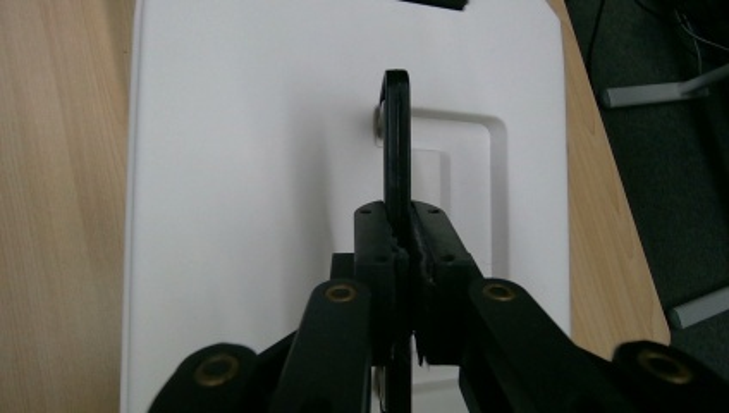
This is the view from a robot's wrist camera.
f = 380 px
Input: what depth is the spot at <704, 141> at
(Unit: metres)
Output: Somewhere near 1.314 m.
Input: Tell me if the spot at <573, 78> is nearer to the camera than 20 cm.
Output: Nope.
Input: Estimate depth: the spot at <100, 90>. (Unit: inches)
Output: Looks like 11.4 in.
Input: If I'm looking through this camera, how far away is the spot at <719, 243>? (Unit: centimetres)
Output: Its depth is about 127.3 cm.
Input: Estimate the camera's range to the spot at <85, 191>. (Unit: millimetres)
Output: The camera is 277 mm from the spot at <85, 191>.
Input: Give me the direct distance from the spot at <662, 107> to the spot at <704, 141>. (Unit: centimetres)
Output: It comes to 21.0 cm.
